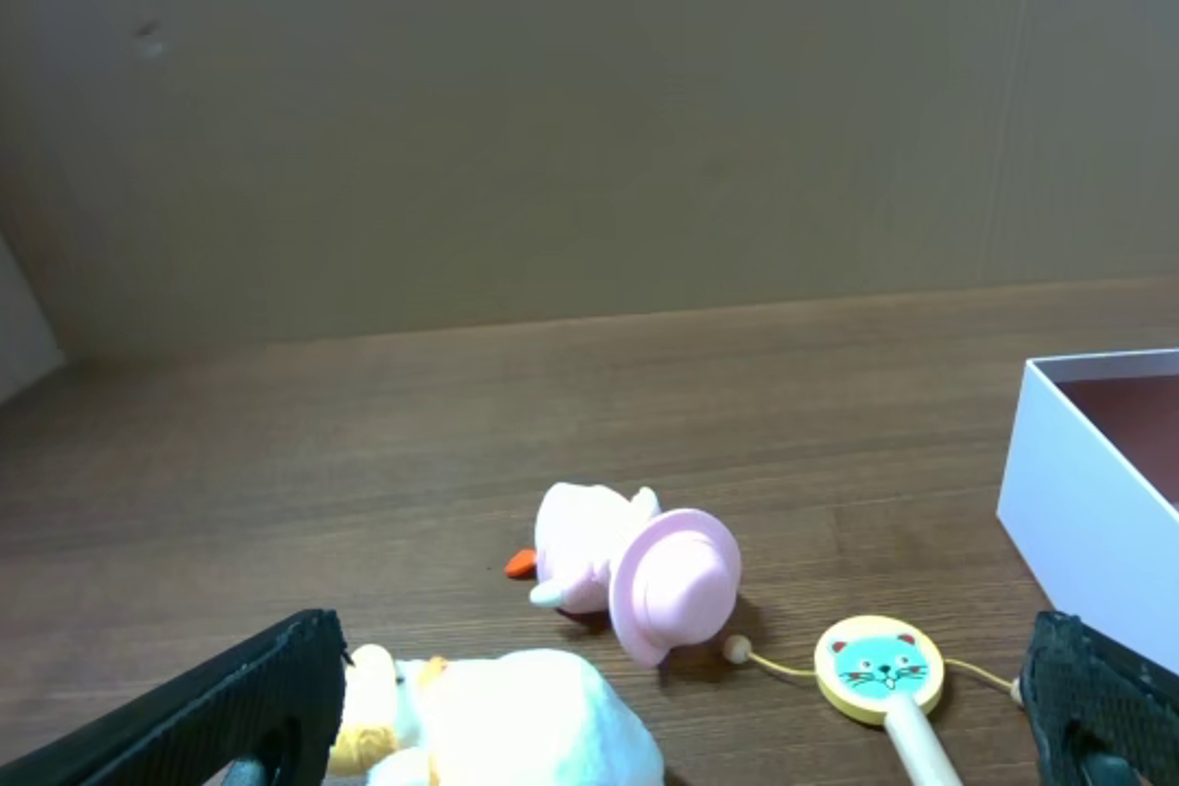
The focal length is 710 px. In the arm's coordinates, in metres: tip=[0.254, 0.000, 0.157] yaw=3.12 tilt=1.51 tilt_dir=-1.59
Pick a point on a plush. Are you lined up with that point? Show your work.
Plush: at (518, 719)
Going straight down, the gripper lands: below the image
Gap right in the image ≈ -0.056 m
Gap up in the image ≈ 0.069 m
Image right, in the arm's axes = (cos(yaw), sin(yaw)) = (cos(3.12), sin(3.12)) = (-1.000, 0.022)
Image up, in the arm's axes = (-sin(yaw), cos(yaw)) = (-0.022, -1.000)
Move = gap right · image right + gap up · image up = -0.056 · (-1.000, 0.022) + 0.069 · (-0.022, -1.000) = (0.054, -0.070) m
New position = tip + move = (0.254, 0.000) + (0.054, -0.070) = (0.308, -0.070) m
Distance to move = √(0.054² + (-0.070)²) = 0.088 m
Lined up (within 0.02 m)? 0.088 ≥ 0.02, so no
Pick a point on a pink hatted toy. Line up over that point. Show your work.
Pink hatted toy: at (634, 560)
Going straight down, the gripper lands: below the image
Gap right in the image ≈ -0.028 m
Gap up in the image ≈ 0.145 m
Image right, in the arm's axes = (cos(yaw), sin(yaw)) = (cos(3.12), sin(3.12)) = (-1.000, 0.022)
Image up, in the arm's axes = (-sin(yaw), cos(yaw)) = (-0.022, -1.000)
Move = gap right · image right + gap up · image up = -0.028 · (-1.000, 0.022) + 0.145 · (-0.022, -1.000) = (0.025, -0.146) m
New position = tip + move = (0.254, 0.000) + (0.025, -0.146) = (0.279, -0.146) m
Distance to move = √(0.025² + (-0.146)²) = 0.148 m
Already lined up (within 0.02 m)? 0.148 ≥ 0.02, so no
